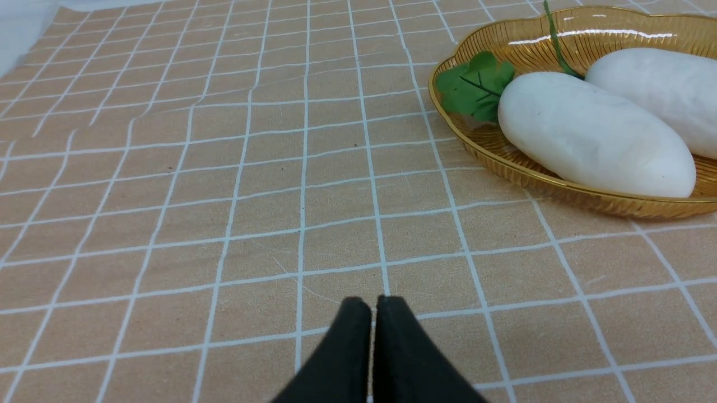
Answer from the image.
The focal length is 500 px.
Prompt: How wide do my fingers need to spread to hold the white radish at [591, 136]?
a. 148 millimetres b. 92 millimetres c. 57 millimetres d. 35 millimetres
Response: c

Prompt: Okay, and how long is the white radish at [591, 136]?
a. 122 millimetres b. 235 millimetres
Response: a

